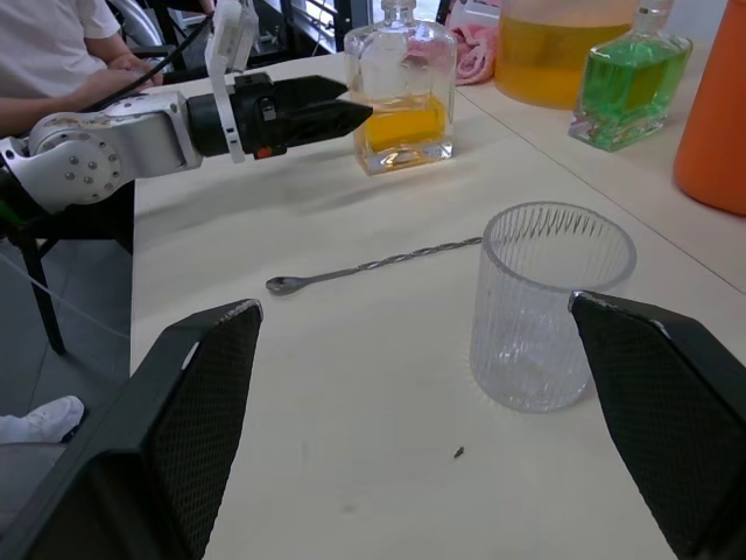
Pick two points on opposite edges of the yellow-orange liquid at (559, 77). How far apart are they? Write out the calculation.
True size ≈ 8.4 cm
Edges: (558, 108), (563, 26)
Size in pixels = sqrt((563 - 558)^2 + (108 - 26)^2) = 82 px
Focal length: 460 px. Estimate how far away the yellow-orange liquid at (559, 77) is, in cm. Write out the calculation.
Distance from the camera = focal length * true size / size in pixels = 460 * 8.4 / 82 = 47.1 cm
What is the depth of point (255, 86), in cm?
35.6
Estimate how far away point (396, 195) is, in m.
0.42
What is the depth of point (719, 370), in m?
0.07
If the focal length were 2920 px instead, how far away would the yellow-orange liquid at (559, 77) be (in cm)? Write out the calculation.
Distance from the camera = focal length * true size / size in pixels = 2920 * 8.4 / 82 = 299.1 cm
